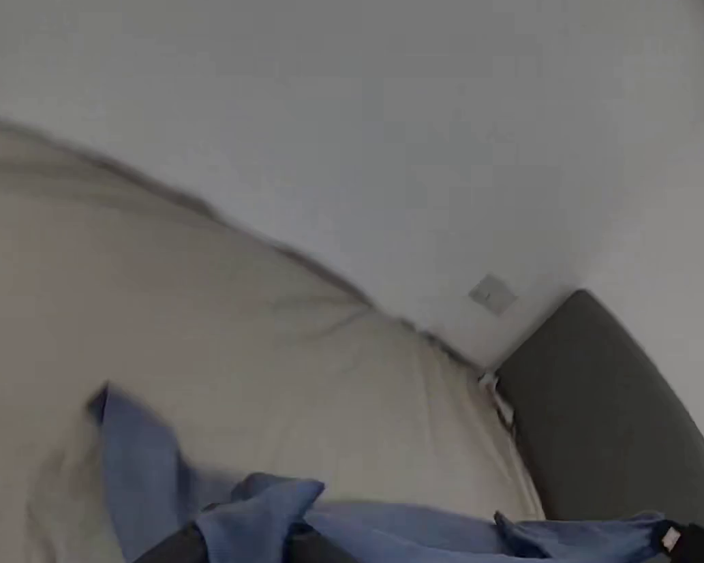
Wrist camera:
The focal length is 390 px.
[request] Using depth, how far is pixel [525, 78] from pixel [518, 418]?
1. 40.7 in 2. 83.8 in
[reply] 1. 40.7 in
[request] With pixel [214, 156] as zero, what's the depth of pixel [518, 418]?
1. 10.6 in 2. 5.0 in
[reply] 1. 10.6 in
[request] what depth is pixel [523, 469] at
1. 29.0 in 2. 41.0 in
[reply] 2. 41.0 in
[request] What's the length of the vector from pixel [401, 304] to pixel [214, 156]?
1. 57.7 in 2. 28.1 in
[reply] 2. 28.1 in
